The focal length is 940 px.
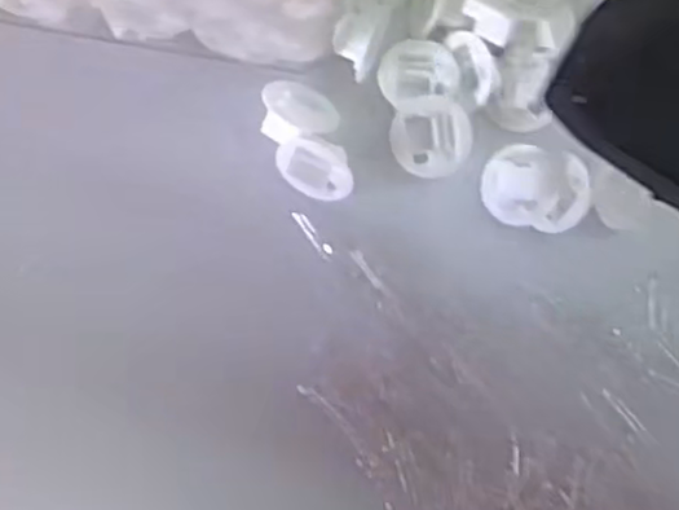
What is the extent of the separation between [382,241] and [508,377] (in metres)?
0.076

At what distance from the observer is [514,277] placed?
0.390m

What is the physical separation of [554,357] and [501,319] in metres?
0.026

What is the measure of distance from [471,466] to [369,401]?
4.7 cm

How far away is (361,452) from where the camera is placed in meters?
0.367

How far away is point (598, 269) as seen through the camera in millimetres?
388

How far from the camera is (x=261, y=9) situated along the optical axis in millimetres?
331

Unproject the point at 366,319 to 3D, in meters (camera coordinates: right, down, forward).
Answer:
(0.011, 0.026, 0.383)

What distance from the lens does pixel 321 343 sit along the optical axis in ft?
1.245

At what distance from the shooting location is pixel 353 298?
0.384 metres

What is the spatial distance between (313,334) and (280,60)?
0.114 metres

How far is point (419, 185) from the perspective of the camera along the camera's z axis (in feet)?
1.275

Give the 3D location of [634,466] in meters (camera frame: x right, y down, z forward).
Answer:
(0.115, 0.082, 0.367)

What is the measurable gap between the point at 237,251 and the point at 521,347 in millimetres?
123

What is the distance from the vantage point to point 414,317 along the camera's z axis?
385 millimetres

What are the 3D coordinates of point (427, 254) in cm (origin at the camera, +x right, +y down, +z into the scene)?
(3.6, 0.0, 38.8)

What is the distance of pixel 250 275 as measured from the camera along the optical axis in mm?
386

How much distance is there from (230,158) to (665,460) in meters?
0.211
